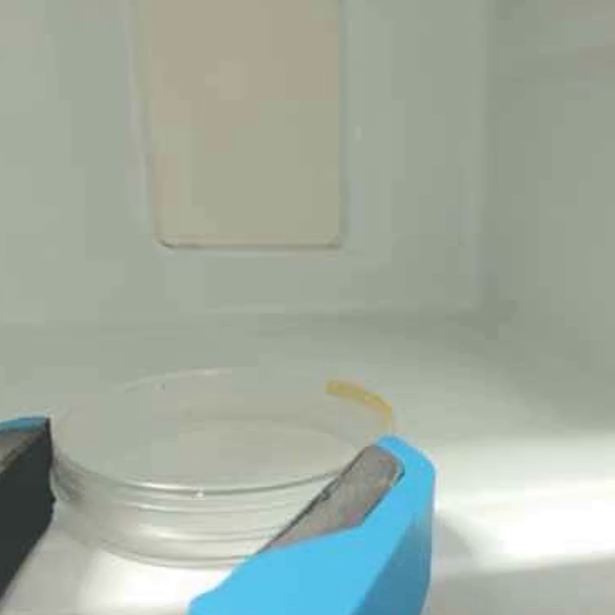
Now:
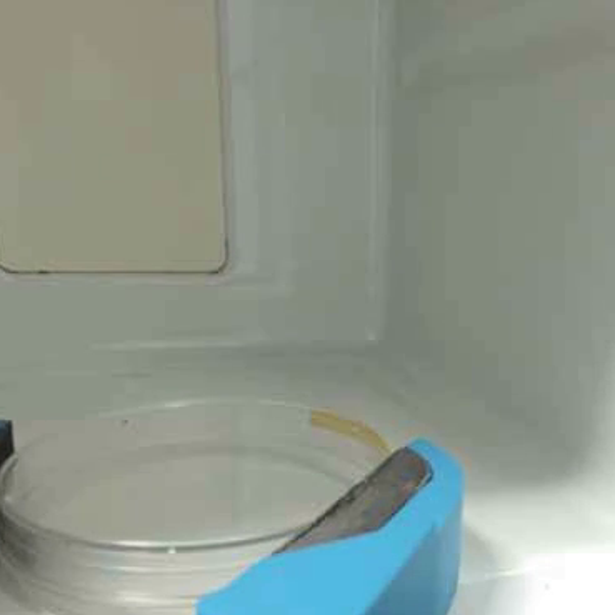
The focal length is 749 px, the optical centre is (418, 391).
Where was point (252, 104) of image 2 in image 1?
[364, 128]
